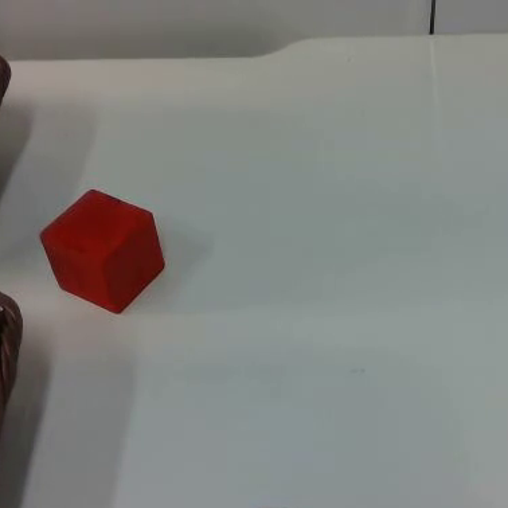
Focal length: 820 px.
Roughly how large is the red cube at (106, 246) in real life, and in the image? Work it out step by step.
Physical size: about 7.5 cm
Endpoints: (64, 289), (144, 209)
Size in the image = sqrt((144 - 64)^2 + (289 - 209)^2) = 113 px
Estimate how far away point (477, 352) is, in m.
0.496
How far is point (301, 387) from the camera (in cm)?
48.2
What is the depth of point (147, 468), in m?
0.449
